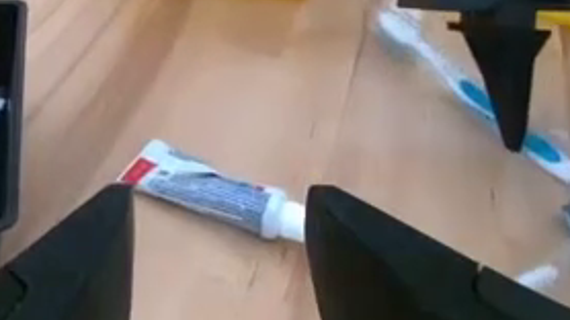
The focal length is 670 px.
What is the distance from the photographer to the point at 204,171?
33.2 cm

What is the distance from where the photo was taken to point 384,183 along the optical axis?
0.37 m

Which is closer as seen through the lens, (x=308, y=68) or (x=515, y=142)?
(x=515, y=142)

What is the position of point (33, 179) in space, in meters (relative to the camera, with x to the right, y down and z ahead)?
(-0.125, 0.010, 0.318)

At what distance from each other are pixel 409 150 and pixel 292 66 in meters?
0.09

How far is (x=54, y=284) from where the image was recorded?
70 millimetres

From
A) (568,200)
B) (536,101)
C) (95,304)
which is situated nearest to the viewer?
(95,304)

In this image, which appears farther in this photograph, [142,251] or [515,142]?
[515,142]

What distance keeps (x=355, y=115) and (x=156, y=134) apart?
0.398 ft

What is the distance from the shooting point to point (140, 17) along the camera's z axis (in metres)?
0.44

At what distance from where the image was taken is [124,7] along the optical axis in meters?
0.44

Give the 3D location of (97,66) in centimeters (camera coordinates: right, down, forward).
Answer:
(-11.4, -5.7, 39.1)

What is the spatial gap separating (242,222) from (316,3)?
9.10 inches

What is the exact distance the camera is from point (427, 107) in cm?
42.8

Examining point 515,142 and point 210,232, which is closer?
point 210,232

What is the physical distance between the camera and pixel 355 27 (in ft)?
1.57

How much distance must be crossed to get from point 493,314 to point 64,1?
41.9cm

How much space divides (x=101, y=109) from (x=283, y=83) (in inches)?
4.57

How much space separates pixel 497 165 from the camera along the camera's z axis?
402mm

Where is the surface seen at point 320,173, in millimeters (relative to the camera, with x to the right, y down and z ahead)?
(17, 7, 367)

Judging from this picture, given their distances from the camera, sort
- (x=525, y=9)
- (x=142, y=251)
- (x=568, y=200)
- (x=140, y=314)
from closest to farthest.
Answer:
(x=140, y=314)
(x=142, y=251)
(x=525, y=9)
(x=568, y=200)

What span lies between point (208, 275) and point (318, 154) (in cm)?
10.6

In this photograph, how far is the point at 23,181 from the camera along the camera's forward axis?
315 mm
